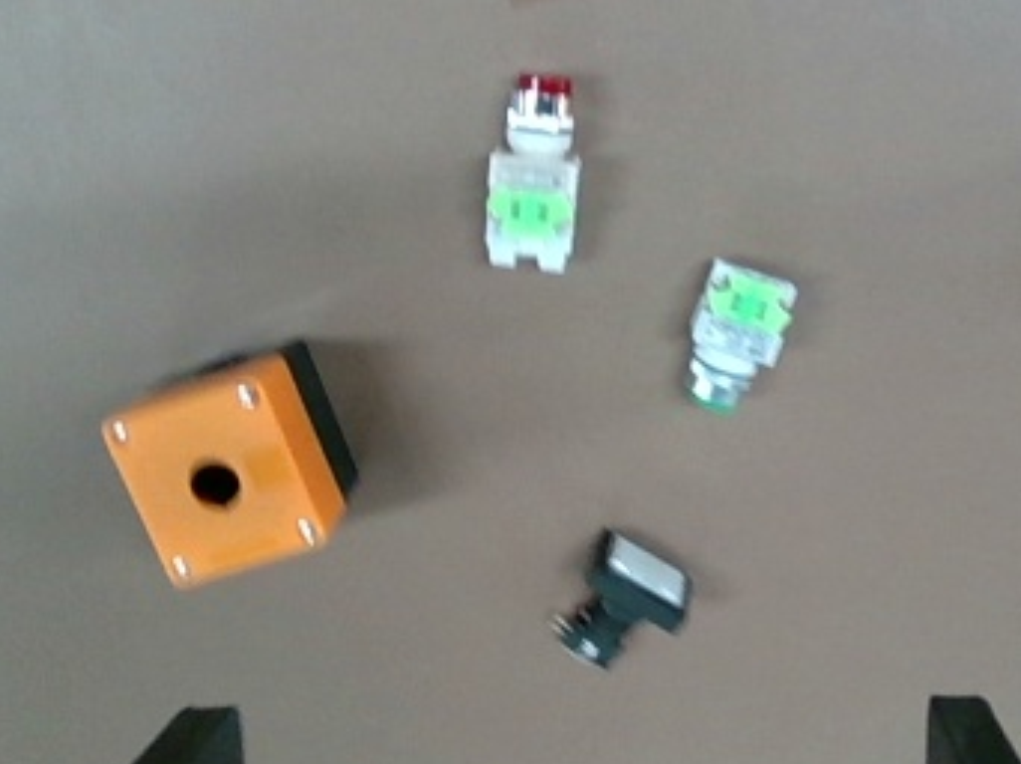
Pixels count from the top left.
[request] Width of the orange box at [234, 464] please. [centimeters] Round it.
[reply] 9
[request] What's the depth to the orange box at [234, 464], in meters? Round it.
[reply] 0.48
